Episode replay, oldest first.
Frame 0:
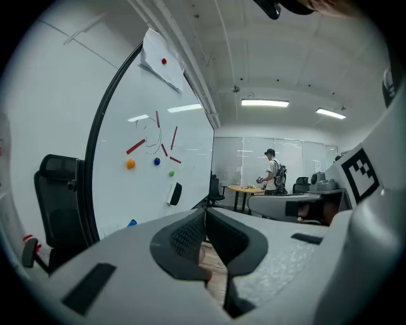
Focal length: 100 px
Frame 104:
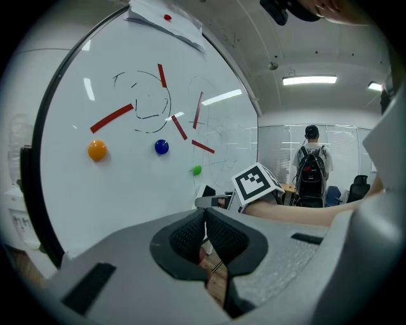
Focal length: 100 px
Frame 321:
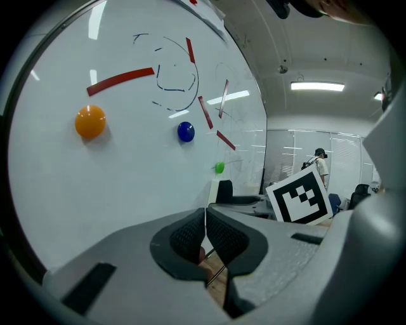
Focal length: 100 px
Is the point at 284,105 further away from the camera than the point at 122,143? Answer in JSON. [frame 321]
{"estimate": true}

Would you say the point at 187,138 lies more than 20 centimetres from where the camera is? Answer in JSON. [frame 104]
{"estimate": true}

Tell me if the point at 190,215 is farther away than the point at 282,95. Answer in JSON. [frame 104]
{"estimate": false}

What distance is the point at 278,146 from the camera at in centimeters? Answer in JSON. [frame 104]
{"estimate_cm": 234.4}

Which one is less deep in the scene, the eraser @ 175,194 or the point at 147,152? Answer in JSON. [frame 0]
{"estimate": "point at 147,152"}

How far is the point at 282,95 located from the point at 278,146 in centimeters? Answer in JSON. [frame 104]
{"estimate_cm": 148.3}

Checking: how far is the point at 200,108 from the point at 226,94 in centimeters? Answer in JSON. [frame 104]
{"estimate_cm": 21.7}

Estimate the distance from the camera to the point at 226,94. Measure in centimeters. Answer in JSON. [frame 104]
{"estimate_cm": 37.9}

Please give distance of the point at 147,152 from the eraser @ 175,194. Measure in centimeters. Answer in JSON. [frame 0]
{"estimate_cm": 24.2}

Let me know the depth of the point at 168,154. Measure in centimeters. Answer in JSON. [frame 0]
{"estimate_cm": 42.8}

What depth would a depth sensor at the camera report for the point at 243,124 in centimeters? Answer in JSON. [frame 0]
{"estimate_cm": 322.2}

